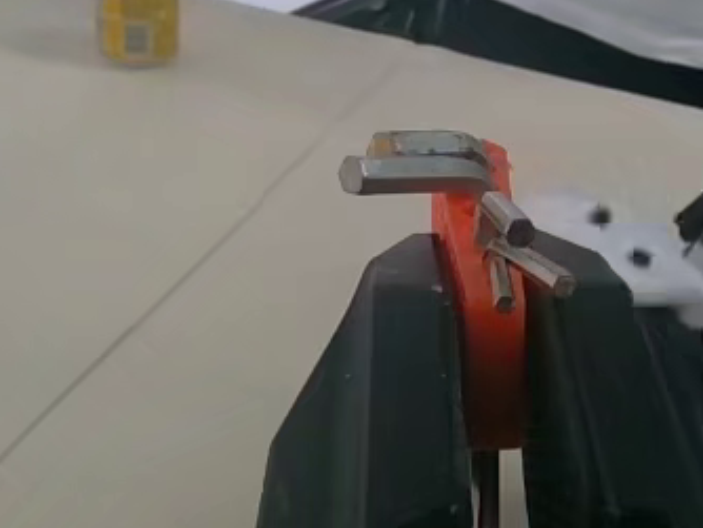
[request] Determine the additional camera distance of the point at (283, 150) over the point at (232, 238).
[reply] 9.6 cm
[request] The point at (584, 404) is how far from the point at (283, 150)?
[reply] 50.8 cm
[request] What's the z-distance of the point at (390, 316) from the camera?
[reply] 7.2 cm
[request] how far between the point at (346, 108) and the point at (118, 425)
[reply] 35.0 cm
